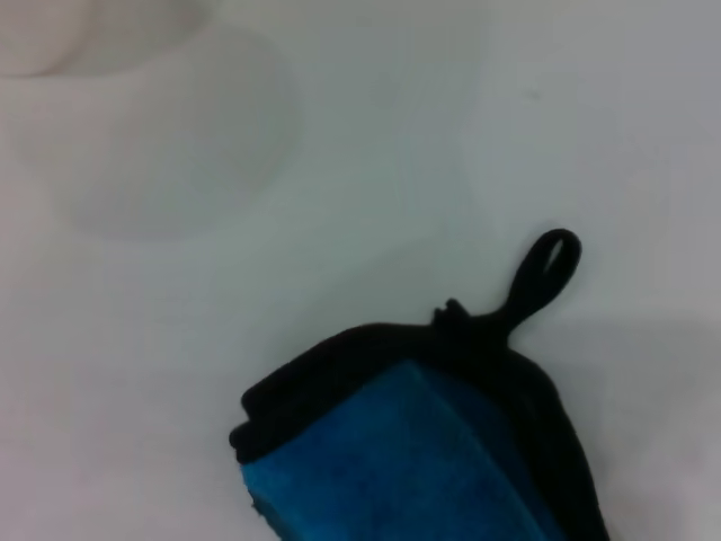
Seen from the camera, the spot at x=692, y=206 lies at a depth of 243 millimeters.
Looking through the camera, the spot at x=578, y=134 is about 238 millimeters away.
From the look of it, the spot at x=138, y=61 is 214 millimeters from the camera.
